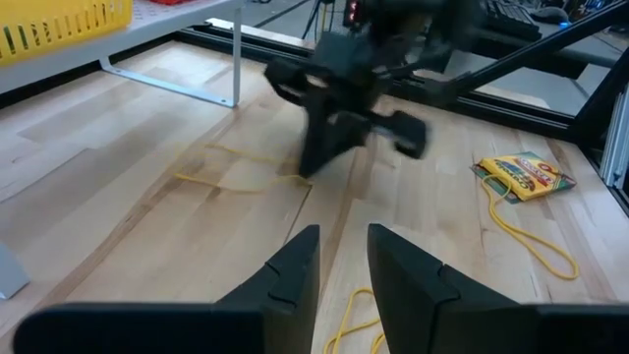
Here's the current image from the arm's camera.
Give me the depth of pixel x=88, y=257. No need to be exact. 23cm
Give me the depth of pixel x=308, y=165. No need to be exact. 31cm
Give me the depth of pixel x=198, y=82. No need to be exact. 48cm
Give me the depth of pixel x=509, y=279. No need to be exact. 28cm
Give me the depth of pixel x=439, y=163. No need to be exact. 40cm
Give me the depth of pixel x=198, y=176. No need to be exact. 32cm
